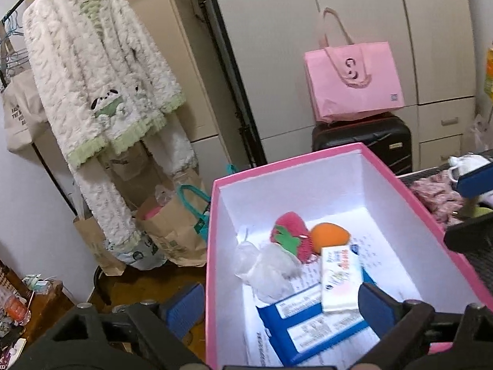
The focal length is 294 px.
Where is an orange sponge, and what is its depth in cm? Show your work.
Pixel: (329, 235)
Edges: (311, 241), (345, 229)
Apparent size = √((345 − 311)² + (241 − 229)²) = 36 px
Real size ≈ 4.7 cm
Distance from the camera = focal length × real size ÷ apparent size = 294 × 4.7 ÷ 36 = 38.4 cm
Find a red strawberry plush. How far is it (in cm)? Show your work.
Pixel: (292, 233)
Edges: (275, 221), (312, 247)
Apparent size = √((312 − 275)² + (247 − 221)²) = 45 px
Real size ≈ 5.6 cm
Distance from the camera = focal length × real size ÷ apparent size = 294 × 5.6 ÷ 45 = 36.6 cm
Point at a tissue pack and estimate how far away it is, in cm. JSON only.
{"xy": [341, 280], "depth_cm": 29.2}
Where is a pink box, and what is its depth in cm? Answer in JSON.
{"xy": [424, 211], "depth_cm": 24.5}
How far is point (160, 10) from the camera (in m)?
0.87
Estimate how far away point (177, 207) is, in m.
1.06
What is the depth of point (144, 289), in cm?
134.0
